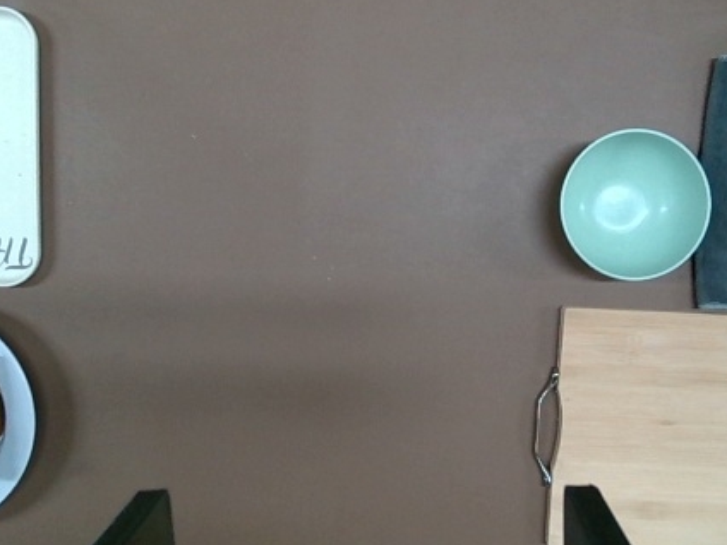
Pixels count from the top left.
**Say the depth of point [54, 79].**
Approximately 65 centimetres.

**Say the depth of point [216, 499].**
Approximately 67 centimetres.

**Say the depth of point [571, 113].**
Approximately 61 centimetres.

**Say the depth of point [347, 278].**
Approximately 64 centimetres.

**Say the depth of point [438, 81].**
Approximately 62 centimetres.

**Say the depth of point [621, 343].**
Approximately 61 centimetres.

